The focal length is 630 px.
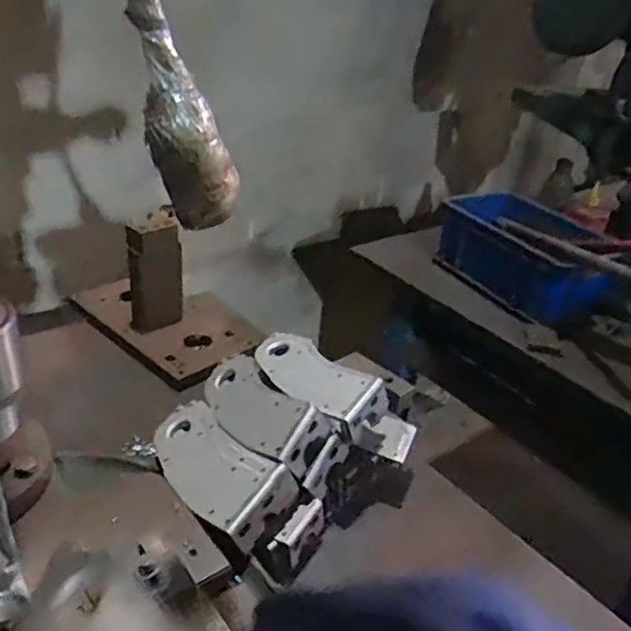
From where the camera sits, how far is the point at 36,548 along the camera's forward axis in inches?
20.03

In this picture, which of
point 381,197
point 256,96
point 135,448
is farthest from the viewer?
point 381,197

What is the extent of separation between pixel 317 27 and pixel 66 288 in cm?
82.0

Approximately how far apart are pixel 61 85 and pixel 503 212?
2.844 ft

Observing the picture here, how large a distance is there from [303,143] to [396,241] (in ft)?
1.72

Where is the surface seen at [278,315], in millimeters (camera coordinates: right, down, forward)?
(-96, 1, 1647)

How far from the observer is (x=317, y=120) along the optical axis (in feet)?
5.15

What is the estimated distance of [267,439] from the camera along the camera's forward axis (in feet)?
2.01

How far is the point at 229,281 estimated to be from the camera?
1568 millimetres

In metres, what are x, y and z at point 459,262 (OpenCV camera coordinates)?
(0.271, -0.099, 1.191)

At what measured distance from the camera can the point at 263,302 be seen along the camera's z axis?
1.61 meters

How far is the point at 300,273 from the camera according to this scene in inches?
67.13

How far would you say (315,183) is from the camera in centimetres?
165.5

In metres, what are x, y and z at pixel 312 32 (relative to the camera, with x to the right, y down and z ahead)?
(-0.007, -0.656, 1.468)

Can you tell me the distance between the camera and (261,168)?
1658 mm

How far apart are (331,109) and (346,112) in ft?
0.14

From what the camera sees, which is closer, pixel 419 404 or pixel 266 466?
pixel 266 466

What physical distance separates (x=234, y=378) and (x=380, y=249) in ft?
1.92

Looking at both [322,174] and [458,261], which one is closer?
[458,261]

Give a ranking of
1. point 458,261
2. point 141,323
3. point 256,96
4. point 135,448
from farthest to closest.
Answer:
point 256,96 → point 458,261 → point 141,323 → point 135,448

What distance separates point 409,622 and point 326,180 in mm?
1497

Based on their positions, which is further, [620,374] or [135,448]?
[620,374]

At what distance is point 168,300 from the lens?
0.93 m
